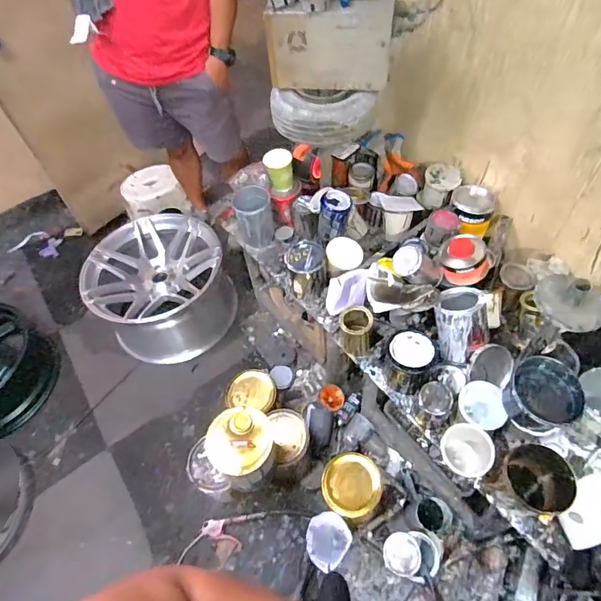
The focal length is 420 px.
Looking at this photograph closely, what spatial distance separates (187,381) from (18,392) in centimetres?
61.0

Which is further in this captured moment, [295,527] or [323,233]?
[295,527]

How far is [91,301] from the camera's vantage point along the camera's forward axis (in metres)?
1.557

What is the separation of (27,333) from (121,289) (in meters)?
0.382

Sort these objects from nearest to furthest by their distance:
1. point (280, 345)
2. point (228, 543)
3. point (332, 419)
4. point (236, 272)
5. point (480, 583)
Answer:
point (480, 583)
point (228, 543)
point (332, 419)
point (280, 345)
point (236, 272)

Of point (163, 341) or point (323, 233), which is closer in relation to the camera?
point (323, 233)

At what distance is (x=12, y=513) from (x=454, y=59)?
1.863m

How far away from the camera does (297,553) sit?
4.280 feet

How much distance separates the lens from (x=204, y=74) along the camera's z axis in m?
1.370

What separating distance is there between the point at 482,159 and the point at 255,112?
101.9 cm

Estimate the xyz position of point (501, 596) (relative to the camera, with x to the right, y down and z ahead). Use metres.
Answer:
(0.544, 0.796, 1.173)

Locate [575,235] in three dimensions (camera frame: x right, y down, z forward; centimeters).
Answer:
(62.6, -14.9, 94.7)

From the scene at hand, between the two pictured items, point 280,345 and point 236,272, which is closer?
point 280,345

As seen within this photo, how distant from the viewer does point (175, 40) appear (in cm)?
130.3

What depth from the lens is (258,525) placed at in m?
1.357

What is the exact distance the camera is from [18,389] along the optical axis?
160.6 centimetres

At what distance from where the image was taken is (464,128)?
3.439 feet

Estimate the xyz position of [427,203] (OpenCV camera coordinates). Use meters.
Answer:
(0.359, -0.276, 1.172)

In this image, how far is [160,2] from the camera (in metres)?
1.221

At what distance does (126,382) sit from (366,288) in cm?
116.3

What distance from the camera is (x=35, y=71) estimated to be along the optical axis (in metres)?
1.578

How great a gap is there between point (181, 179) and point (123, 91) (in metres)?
0.482

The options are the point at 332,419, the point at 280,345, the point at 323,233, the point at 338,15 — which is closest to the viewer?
the point at 338,15
